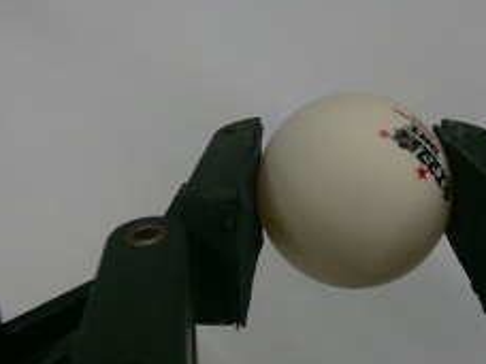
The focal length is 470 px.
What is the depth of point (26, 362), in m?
0.061
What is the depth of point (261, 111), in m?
0.241
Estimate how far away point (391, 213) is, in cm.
8.0
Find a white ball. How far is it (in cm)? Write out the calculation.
Location: (352, 175)
Endpoints: (353, 94), (353, 286)
Size in pixels = 286 - 94 = 192 px
True size ≈ 3.6 cm
Distance from the camera = focal length * true size / size in pixels = 470 * 3.6 / 192 = 8.8 cm
